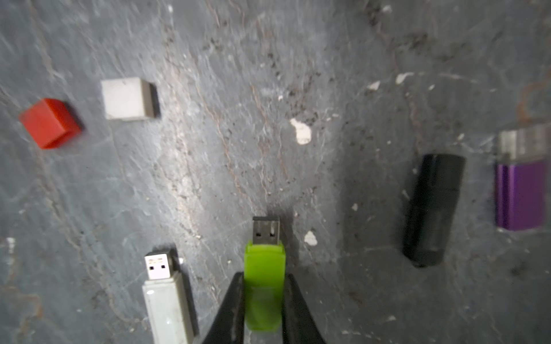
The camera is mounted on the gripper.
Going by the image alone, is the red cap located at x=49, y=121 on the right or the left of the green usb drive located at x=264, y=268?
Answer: left
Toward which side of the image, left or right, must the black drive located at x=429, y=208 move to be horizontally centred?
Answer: left
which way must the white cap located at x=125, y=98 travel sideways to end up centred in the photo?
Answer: right
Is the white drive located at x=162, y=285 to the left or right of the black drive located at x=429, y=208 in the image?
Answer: left
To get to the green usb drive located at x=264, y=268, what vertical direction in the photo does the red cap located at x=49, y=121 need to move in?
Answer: down
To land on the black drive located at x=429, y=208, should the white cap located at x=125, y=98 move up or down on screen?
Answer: down
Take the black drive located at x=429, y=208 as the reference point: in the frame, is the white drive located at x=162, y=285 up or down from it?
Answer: down
